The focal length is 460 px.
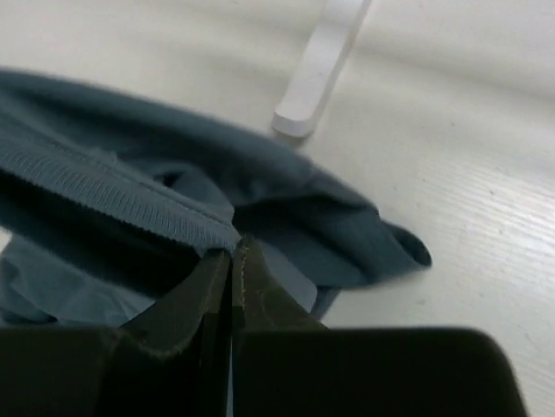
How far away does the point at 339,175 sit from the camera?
364 millimetres

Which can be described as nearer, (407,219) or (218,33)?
(407,219)

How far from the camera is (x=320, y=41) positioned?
1.223ft

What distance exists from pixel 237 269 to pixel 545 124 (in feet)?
0.99

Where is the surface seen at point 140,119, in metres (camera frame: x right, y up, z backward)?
(-0.050, 0.033, -0.165)

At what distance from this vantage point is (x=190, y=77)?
42.8 cm

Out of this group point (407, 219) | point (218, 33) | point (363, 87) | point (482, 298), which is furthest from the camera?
point (218, 33)

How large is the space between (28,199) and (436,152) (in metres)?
0.28

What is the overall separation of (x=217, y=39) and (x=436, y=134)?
22.0 cm

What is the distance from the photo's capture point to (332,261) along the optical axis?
32.0 cm

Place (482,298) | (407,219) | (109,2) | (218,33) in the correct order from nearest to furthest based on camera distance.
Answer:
1. (482,298)
2. (407,219)
3. (218,33)
4. (109,2)

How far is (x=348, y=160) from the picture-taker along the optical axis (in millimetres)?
364

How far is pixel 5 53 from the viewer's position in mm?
519

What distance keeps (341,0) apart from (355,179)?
0.15 meters

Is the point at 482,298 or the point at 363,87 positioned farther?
the point at 363,87

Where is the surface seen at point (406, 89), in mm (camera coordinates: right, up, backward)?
(101, 94, -363)

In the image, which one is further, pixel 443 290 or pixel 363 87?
pixel 363 87

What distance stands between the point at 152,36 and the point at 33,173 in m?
0.38

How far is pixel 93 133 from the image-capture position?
0.535 feet

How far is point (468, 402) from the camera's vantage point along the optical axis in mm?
31

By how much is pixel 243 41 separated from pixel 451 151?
0.21m

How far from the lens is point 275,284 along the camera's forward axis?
0.10m

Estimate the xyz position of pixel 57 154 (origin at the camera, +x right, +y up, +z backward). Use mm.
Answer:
(-63, 15, -127)
